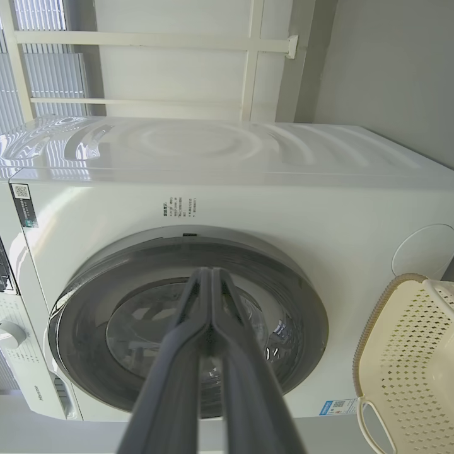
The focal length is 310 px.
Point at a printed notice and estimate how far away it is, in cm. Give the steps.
Pixel: (180, 207)
Edges: (162, 207), (197, 207)
Apparent span = 197 - 162 = 35 px
Physical span ≈ 4.7 cm
Depth = focal length · physical span / apparent span = 310 · 4.7 / 35 = 41.6 cm
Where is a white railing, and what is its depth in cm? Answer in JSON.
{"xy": [253, 43], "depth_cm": 101.2}
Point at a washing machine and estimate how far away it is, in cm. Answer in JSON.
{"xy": [98, 203], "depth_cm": 40.7}
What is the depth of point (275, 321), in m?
0.49
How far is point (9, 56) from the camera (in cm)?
106.1
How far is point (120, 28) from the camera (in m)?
1.02
